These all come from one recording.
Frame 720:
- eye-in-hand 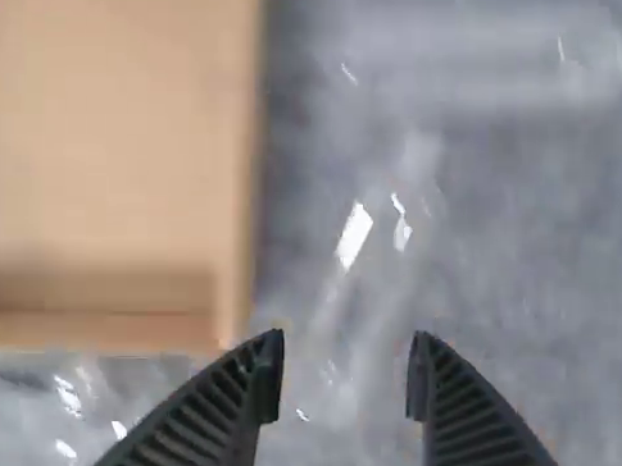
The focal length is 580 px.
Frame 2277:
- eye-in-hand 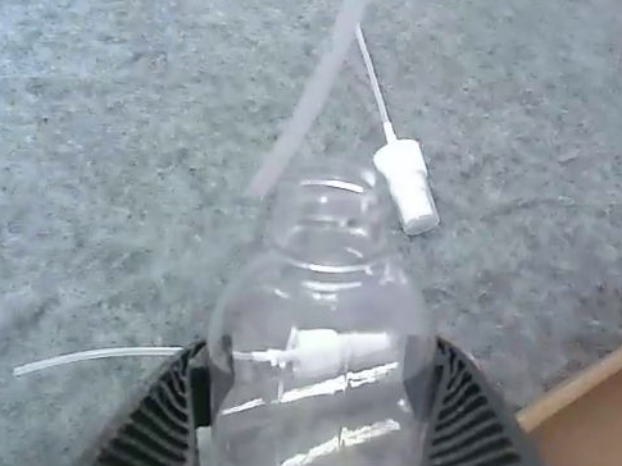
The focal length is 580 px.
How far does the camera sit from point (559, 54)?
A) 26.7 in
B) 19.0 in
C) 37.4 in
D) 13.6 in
D

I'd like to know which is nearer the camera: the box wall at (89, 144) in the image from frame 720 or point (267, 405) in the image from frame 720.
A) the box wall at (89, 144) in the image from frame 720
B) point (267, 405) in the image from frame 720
B

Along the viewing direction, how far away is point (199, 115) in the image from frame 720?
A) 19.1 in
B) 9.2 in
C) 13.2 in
B

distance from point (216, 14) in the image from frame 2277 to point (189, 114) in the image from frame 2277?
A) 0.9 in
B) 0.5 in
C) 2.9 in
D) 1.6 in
C

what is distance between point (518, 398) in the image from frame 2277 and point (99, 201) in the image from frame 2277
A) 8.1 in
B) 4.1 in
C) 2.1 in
A

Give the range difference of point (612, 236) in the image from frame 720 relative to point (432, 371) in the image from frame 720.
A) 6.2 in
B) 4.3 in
B

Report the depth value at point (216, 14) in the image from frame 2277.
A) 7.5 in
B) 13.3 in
B

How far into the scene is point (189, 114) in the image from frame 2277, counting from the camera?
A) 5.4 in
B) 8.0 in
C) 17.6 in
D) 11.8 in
D

